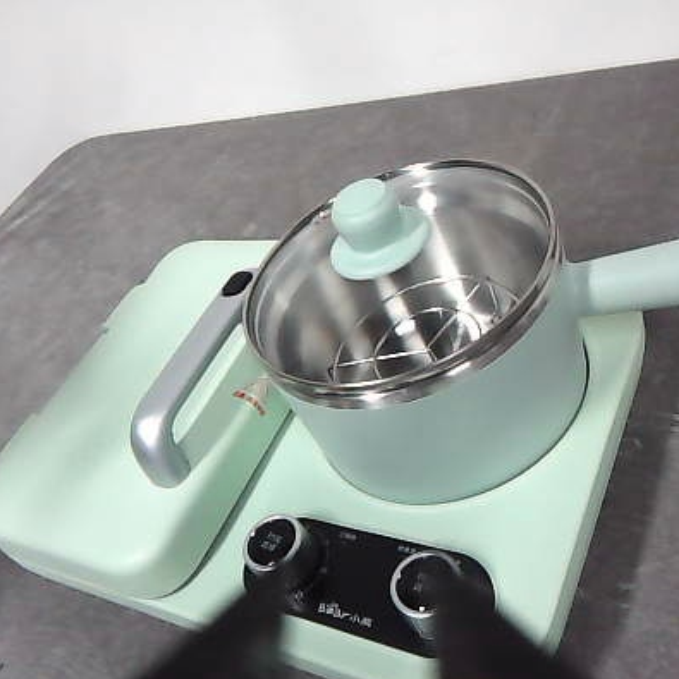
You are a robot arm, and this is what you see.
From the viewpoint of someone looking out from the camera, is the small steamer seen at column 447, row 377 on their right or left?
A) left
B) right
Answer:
B) right
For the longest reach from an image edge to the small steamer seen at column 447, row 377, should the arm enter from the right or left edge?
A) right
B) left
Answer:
B) left
